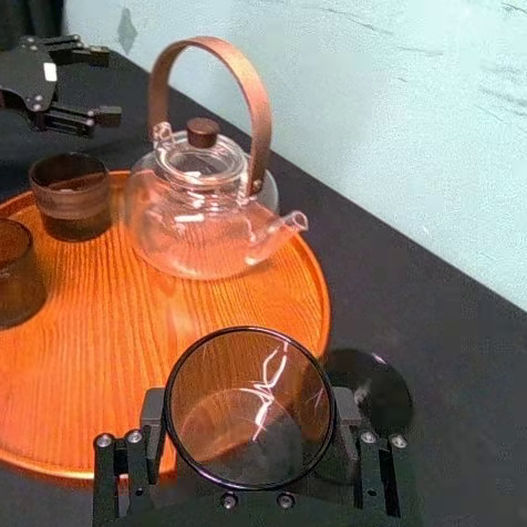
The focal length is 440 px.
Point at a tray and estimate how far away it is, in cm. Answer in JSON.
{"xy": [29, 392], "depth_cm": 29.8}
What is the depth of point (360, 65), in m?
0.443
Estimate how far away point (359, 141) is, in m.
0.482
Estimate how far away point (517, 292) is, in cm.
41.1
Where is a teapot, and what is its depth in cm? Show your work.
Pixel: (202, 220)
Endpoints: (161, 52), (232, 275)
Apparent span = sqrt((232 - 161)**2 + (275 - 52)**2) = 234 px
True span ~ 18.7 cm
Depth = focal length * true span / apparent span = 440 * 18.7 / 234 = 35.2 cm
